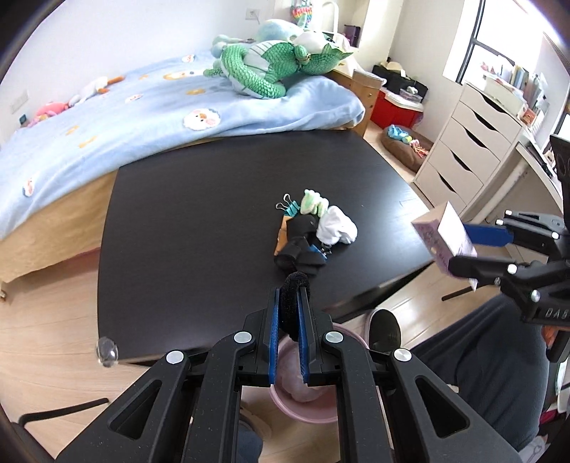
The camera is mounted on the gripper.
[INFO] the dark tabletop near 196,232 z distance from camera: 28.7 centimeters
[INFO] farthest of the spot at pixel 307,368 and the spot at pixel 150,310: the spot at pixel 150,310
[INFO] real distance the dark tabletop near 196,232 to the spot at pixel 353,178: 29.4 centimeters
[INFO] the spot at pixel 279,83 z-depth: 50.8 centimeters
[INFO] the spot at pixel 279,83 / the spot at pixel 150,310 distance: 62.3 centimeters
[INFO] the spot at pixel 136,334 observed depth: 19.8 centimeters
